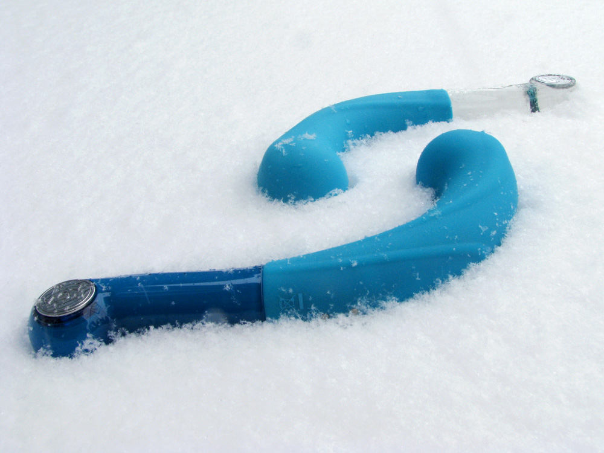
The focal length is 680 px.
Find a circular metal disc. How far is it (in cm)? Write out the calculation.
Pixel: (66, 298)
Edges: (35, 308), (96, 287)
Size in pixels = √((96 − 35)² + (308 − 287)²) = 65 px
Real size ≈ 2.3 cm
Distance = focal length × real size / size in pixels = 680 × 2.3 / 65 = 24.1 cm
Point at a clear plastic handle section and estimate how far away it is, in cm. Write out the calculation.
Pixel: (512, 97)
Edges: (452, 107), (574, 86)
Size in pixels = √((574 − 452)² + (107 − 86)²) = 124 px
Real size ≈ 6.5 cm
Distance = focal length × real size / size in pixels = 680 × 6.5 / 124 = 35.6 cm
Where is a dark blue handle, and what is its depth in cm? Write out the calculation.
Pixel: (152, 306)
Edges: (31, 330), (261, 284)
Size in pixels = √((261 − 31)² + (330 − 284)²) = 235 px
Real size ≈ 8.4 cm
Distance = focal length × real size / size in pixels = 680 × 8.4 / 235 = 24.3 cm
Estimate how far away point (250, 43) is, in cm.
43.8
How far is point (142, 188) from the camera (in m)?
0.320
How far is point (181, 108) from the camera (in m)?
0.382
